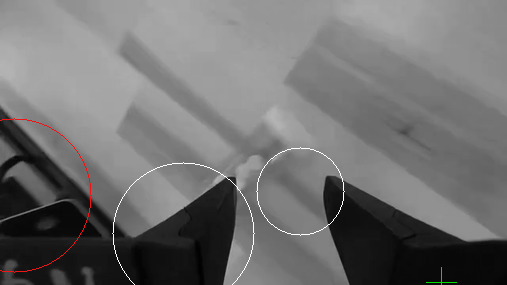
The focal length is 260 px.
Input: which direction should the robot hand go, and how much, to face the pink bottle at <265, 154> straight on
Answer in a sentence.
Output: Aiming the tool tip at the pink bottle at <265, 154> without moving forward requires 0.6 centimetres to the left and 0.3 centimetres up.
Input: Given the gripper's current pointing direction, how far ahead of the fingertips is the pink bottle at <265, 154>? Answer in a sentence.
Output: Looking down the gripper's axis, the fingertips are behind the pink bottle at <265, 154> by 2.7 centimetres.
